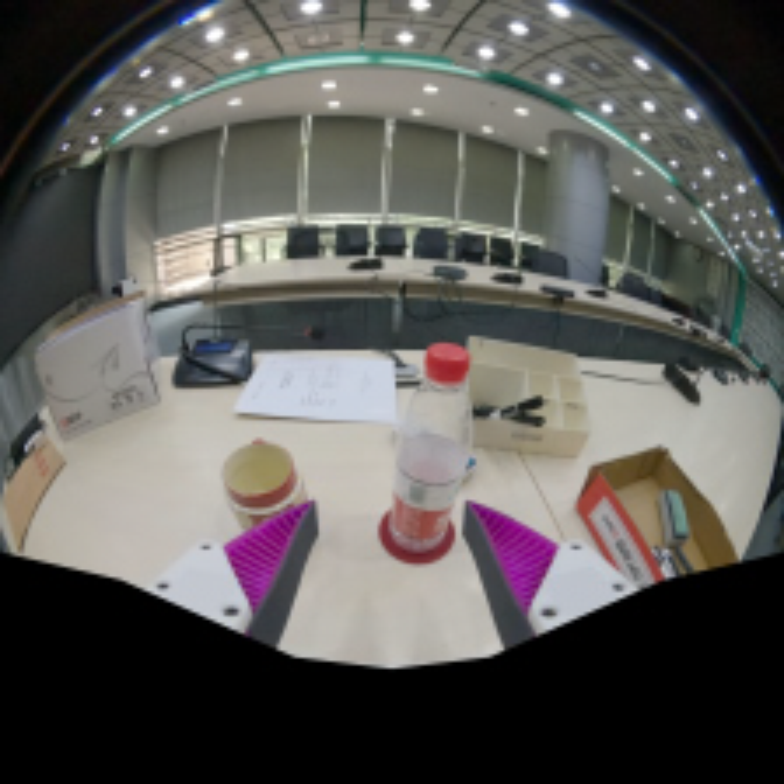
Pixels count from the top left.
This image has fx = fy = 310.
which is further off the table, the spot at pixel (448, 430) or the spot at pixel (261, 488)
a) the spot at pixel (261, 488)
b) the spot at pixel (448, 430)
b
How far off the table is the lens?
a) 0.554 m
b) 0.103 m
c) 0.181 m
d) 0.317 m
d
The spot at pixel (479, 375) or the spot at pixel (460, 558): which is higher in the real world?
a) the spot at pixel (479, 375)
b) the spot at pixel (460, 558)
a
